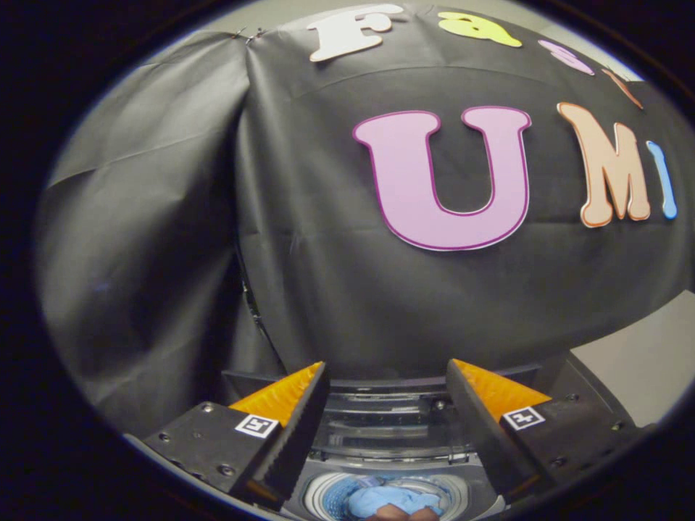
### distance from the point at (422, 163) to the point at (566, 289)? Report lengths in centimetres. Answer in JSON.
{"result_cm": 40.8}

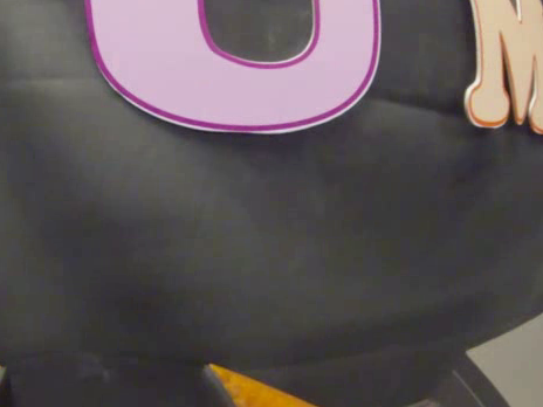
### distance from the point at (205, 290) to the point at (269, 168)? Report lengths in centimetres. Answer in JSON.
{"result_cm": 16.1}

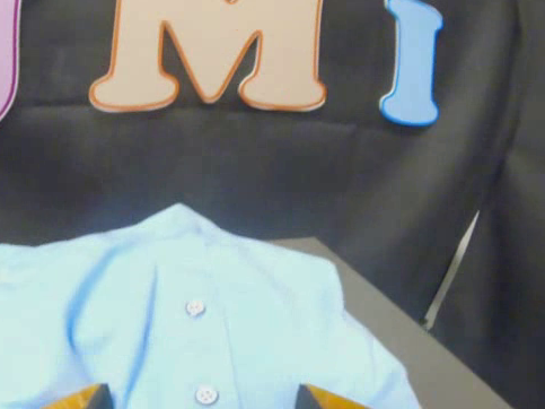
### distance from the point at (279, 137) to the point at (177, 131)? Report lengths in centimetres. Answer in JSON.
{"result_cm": 15.2}

